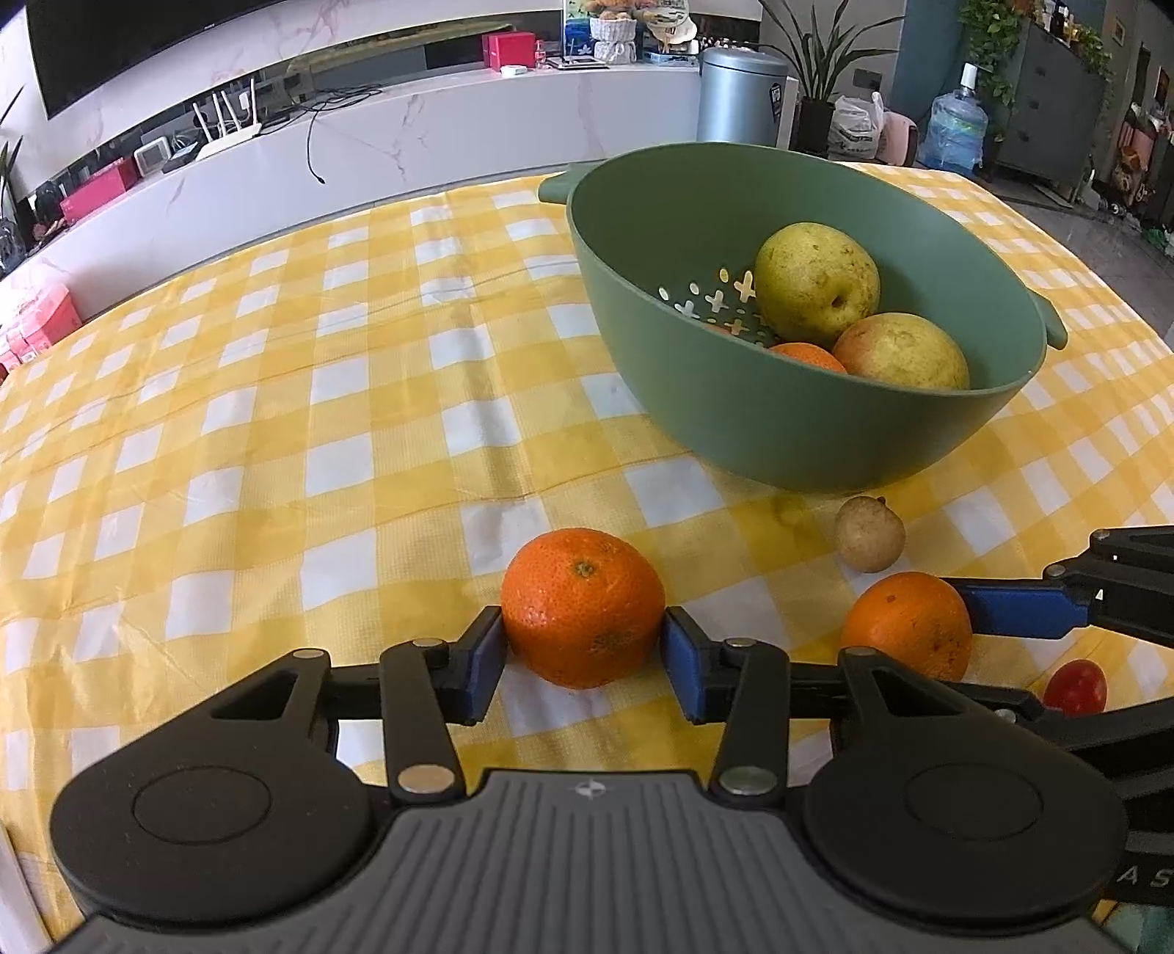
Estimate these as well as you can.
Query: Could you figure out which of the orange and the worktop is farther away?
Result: worktop
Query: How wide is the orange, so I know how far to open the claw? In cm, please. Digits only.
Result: 4.2
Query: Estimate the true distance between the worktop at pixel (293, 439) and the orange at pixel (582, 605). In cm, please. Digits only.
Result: 16.0
